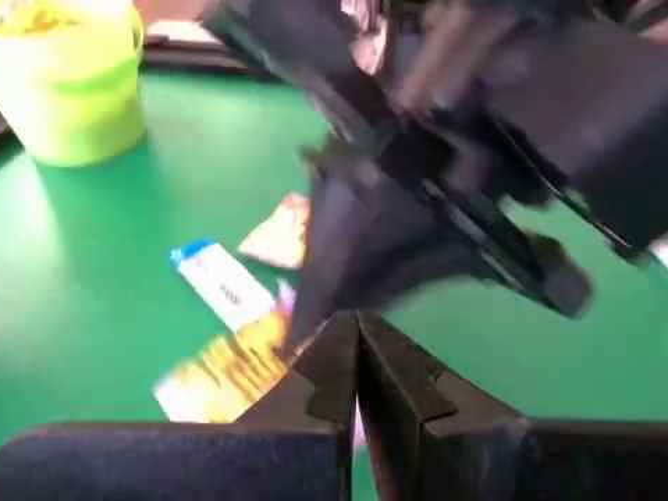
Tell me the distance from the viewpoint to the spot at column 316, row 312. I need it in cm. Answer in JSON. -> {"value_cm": 16.5}
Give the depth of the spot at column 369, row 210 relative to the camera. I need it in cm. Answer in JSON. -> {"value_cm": 14.8}
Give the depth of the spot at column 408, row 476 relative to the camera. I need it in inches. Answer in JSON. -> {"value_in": 2.6}
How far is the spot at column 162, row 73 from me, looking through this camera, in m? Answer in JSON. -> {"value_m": 0.550}
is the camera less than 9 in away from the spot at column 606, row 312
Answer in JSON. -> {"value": false}
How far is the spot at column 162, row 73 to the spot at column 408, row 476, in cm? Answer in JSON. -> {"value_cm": 59.1}
